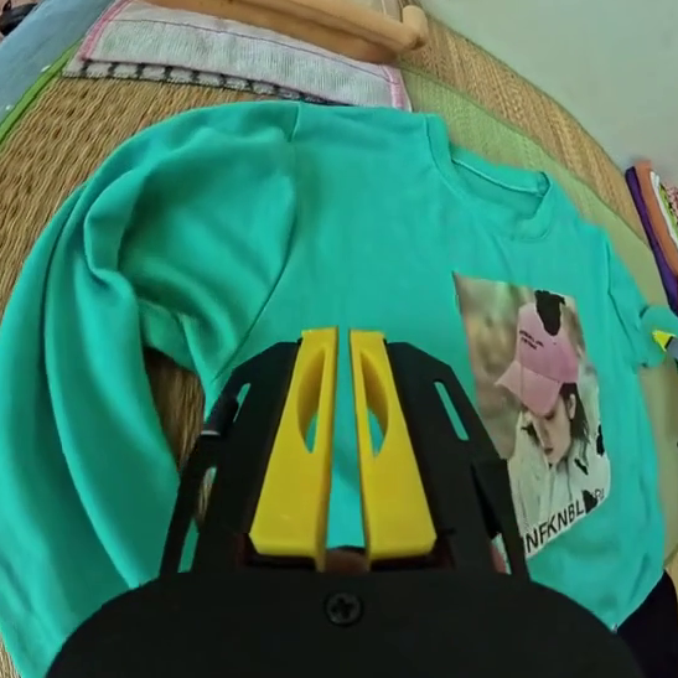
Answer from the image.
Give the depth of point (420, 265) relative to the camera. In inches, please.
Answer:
13 in
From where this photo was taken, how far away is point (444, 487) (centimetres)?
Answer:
7 cm
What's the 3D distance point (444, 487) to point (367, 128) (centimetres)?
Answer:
39 cm
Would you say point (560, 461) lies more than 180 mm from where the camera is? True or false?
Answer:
true
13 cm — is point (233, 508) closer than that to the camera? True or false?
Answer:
true
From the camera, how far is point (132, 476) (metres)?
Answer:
0.17 m
